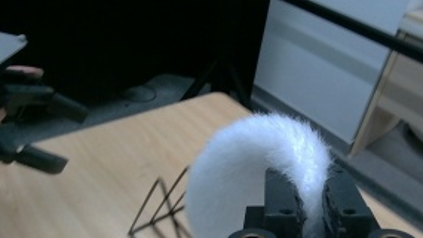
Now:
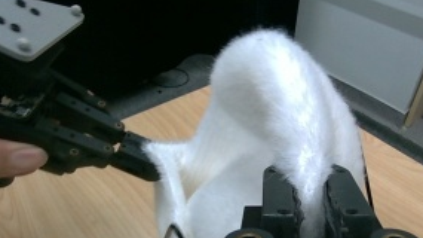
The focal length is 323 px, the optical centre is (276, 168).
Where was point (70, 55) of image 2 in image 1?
[43, 63]
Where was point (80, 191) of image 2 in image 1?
[67, 176]
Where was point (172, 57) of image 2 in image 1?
[143, 74]
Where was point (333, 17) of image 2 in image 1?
[293, 54]
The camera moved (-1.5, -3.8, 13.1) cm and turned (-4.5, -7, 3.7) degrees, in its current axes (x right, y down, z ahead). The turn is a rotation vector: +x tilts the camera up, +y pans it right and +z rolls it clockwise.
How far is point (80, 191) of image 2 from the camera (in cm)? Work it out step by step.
In image 1: (67, 176)
Lens distortion: small
With the camera's turn undone = (67, 176) rotated by (4.5, 7, -3.7) degrees = (119, 162)
Disparity in x = 119 - 80 = 39 px
Pixels from centre = 119 - 276 = -157 px
Depth = (focal length * move right - pixels from centre * move ahead) / disparity = (323 * (-1.5) - (-157) * 13.1) / 39 = (-484.5 - (-2056.7)) / 39 = 1572.2 / 39 = 40.3 cm
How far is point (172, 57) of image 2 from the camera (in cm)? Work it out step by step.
In image 1: (143, 74)
Lens distortion: small
With the camera's turn undone = (143, 74) rotated by (4.5, 7, -3.7) degrees = (178, 58)
Disparity in x = 178 - 172 = 6 px, too small to triangulate
Depth ~ 159.9 cm
